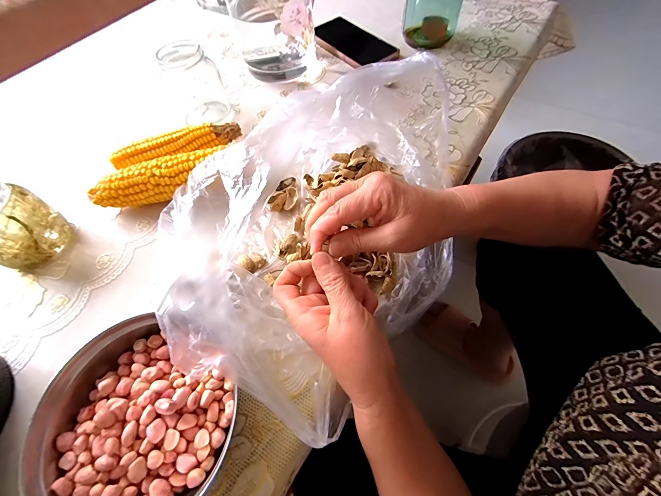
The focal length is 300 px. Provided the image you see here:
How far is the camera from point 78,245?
0.35m

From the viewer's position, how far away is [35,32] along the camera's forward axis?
1050 millimetres

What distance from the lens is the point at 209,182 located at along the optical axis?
0.26 meters

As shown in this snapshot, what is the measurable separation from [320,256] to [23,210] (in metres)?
0.32

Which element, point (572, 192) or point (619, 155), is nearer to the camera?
point (572, 192)

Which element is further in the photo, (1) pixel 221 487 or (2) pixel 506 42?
(2) pixel 506 42

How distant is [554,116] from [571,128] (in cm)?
20.2

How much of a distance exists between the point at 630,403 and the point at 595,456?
4.8cm

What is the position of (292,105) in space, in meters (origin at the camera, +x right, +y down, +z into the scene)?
(-0.035, -0.130, 0.277)

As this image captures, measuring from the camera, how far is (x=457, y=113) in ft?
1.41

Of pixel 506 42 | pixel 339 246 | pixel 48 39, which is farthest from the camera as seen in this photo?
pixel 48 39

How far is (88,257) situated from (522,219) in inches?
17.66

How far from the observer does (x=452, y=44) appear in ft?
1.71

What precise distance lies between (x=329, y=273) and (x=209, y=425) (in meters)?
0.14

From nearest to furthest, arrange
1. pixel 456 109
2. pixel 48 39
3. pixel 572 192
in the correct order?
pixel 572 192 → pixel 456 109 → pixel 48 39

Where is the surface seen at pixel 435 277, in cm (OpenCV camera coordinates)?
(10.5, 2.9, 30.3)

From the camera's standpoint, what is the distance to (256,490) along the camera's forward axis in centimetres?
21.8

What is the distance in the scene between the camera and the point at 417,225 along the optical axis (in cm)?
21.8

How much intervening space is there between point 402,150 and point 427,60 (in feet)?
0.28

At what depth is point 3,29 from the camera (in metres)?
0.99

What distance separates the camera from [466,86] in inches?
18.01

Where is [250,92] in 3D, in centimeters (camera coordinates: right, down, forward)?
(-12.8, -24.9, 48.4)

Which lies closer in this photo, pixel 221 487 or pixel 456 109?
pixel 221 487
